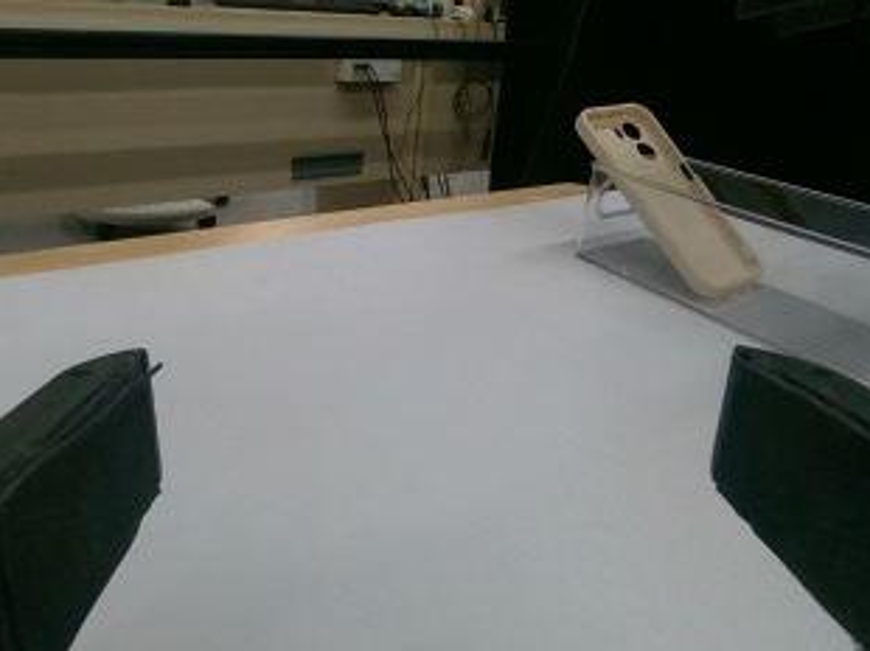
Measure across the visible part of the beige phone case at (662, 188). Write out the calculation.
Real size ~ 16.8 cm
Opposite edges: (603, 107), (734, 286)
Apparent size = sqrt((734 - 603)**2 + (286 - 107)**2) = 222 px
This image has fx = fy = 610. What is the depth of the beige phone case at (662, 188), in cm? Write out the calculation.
Depth = focal length * real size / apparent size = 610 * 16.8 / 222 = 46.2 cm
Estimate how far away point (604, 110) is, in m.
0.466
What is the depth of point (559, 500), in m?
0.240
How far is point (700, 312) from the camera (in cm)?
40.4
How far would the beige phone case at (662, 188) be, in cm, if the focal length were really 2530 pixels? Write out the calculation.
Depth = focal length * real size / apparent size = 2530 * 16.8 / 222 = 191.5 cm
